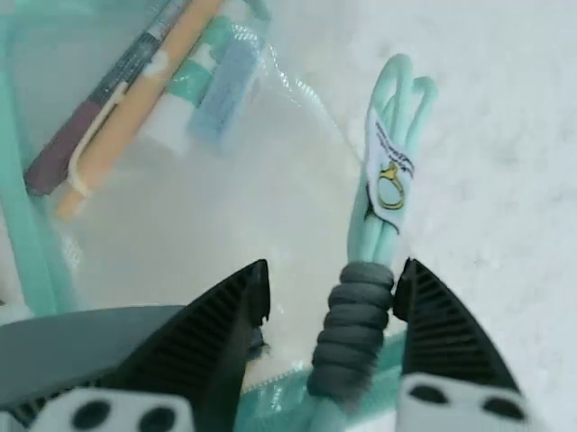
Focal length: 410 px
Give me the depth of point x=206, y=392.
0.083 metres.
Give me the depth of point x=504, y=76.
0.233 metres.
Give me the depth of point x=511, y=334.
0.269 metres.
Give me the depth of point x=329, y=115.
0.241 metres.
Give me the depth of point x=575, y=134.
0.238 metres.
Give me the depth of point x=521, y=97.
0.235 metres.
